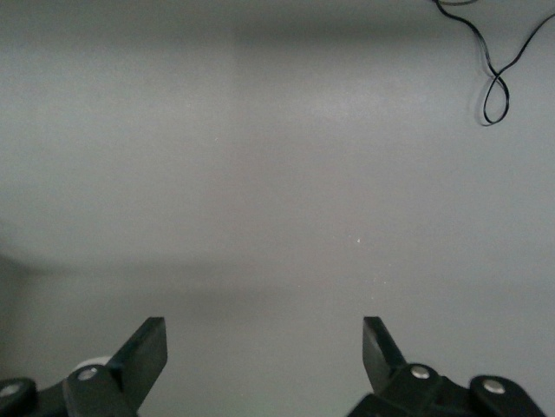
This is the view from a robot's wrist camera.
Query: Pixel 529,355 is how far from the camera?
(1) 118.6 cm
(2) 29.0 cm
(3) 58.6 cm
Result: (3) 58.6 cm
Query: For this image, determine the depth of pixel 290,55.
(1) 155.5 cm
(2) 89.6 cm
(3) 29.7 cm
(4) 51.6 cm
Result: (4) 51.6 cm
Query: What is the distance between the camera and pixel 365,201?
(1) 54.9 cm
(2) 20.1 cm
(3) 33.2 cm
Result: (1) 54.9 cm
